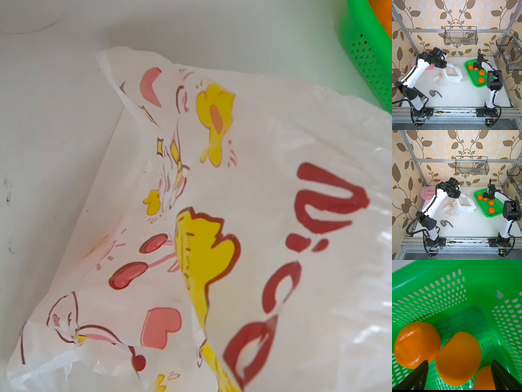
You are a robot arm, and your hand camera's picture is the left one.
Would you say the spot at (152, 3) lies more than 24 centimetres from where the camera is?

Yep

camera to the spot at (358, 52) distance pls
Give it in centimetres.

33.9 centimetres

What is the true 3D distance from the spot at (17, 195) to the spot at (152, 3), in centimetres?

21.5 centimetres

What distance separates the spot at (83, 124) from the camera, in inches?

14.2 inches

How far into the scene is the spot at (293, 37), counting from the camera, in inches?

14.6 inches

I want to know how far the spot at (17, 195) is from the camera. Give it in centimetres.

35.5 centimetres

